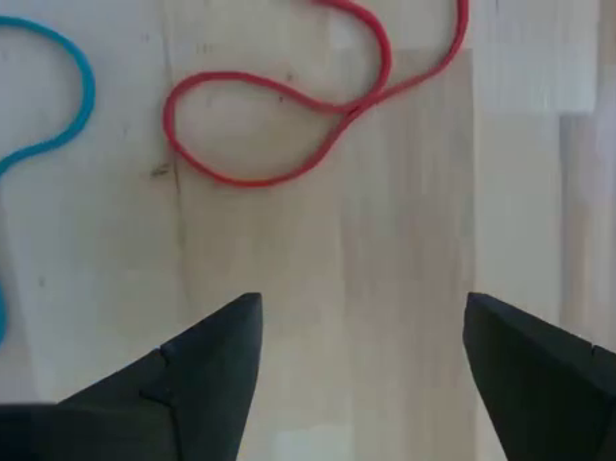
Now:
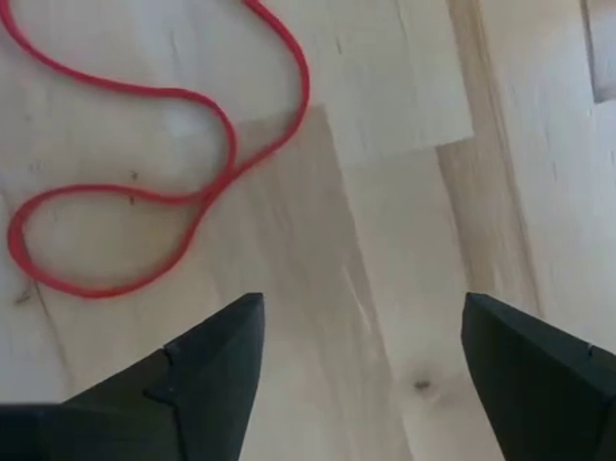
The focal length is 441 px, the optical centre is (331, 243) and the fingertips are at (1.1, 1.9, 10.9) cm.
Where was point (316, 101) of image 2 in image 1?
[466, 45]
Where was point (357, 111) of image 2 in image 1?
[500, 63]
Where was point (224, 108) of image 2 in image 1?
[385, 31]
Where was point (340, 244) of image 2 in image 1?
[458, 185]
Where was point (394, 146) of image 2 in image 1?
[524, 104]
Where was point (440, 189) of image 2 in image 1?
[555, 155]
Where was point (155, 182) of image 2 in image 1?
[308, 87]
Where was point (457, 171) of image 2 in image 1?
[573, 142]
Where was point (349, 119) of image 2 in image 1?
[492, 69]
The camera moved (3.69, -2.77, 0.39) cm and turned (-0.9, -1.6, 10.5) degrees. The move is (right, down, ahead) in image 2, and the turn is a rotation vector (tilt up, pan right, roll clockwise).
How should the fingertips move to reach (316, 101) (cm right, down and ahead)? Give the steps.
Match in image 1: (466, 45)
Lens distortion: small
Corrected for the turn = (466, 45) rotated by (0.9, 1.6, -10.5) degrees = (441, 12)
Parallax in x = 441 − 316 = 125 px
Pixels from centre = 441 − 331 = 110 px
Depth = (focal length × move right − pixels from centre × move ahead) ÷ parallax = (441 × 3.69 − 110 × 0.39) ÷ 125 = (1627.29 − 42.9) ÷ 125 = 1584.39 ÷ 125 = 12.7 cm
Right of the camera = (x − centre x) × depth ÷ focal length = (316 − 331) × 12.7 ÷ 441 = -0.4 cm
Down from the camera = (y − centre y) × depth ÷ focal length = (101 − 243) × 12.7 ÷ 441 = -4.1 cm
From the fingertips = (right, down, depth) − fingertips = (-0.4, -4.1, 12.7) − (1.1, 1.9, 10.9) = (-1.5, -6.0, 1.8) cm
Is that point where the fingertips would close? no
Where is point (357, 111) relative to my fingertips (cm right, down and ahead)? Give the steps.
Match in image 1: (500, 63)
Lens distortion: small
Corrected for the turn = (500, 63) rotated by (0.9, 1.6, -10.5) degrees = (478, 24)
Parallax in x = 478 − 357 = 121 px
Pixels from centre = 478 − 331 = 147 px
Depth = (focal length × move right − pixels from centre × move ahead) ÷ parallax = (441 × 3.69 − 147 × 0.39) ÷ 121 = (1627.29 − 57.33) ÷ 121 = 1569.96 ÷ 121 = 13.0 cm
Right of the camera = (x − centre x) × depth ÷ focal length = (357 − 331) × 13.0 ÷ 441 = 0.8 cm
Down from the camera = (y − centre y) × depth ÷ focal length = (111 − 243) × 13.0 ÷ 441 = -3.9 cm
From the fingertips = (right, down, depth) − fingertips = (0.8, -3.9, 13.0) − (1.1, 1.9, 10.9) = (-0.3, -5.8, 2.1) cm
Is that point where the fingertips would close? no
